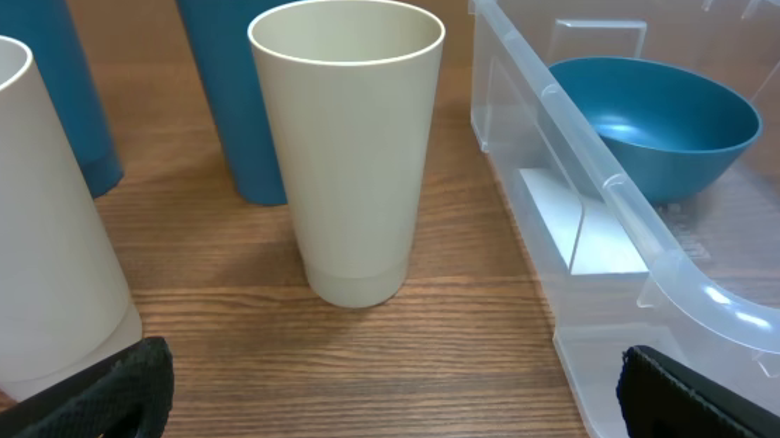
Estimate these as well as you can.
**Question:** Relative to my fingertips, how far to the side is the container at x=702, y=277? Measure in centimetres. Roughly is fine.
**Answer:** right 10 centimetres

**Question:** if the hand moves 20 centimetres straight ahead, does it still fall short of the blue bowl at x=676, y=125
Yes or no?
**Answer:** yes

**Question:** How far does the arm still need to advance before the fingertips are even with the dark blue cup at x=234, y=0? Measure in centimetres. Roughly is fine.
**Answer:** 21 centimetres

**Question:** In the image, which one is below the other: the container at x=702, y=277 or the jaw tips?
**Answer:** the jaw tips

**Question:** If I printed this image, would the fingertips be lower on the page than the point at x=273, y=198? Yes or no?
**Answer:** yes

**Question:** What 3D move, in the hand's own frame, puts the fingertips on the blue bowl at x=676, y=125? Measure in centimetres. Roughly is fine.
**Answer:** right 25 centimetres, then down 5 centimetres, then forward 33 centimetres

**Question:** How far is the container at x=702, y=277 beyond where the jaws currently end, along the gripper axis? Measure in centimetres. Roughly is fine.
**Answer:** 5 centimetres

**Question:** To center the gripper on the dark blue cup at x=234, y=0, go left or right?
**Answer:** left

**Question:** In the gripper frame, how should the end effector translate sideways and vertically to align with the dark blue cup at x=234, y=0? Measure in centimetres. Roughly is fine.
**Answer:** left 9 centimetres, then up 6 centimetres

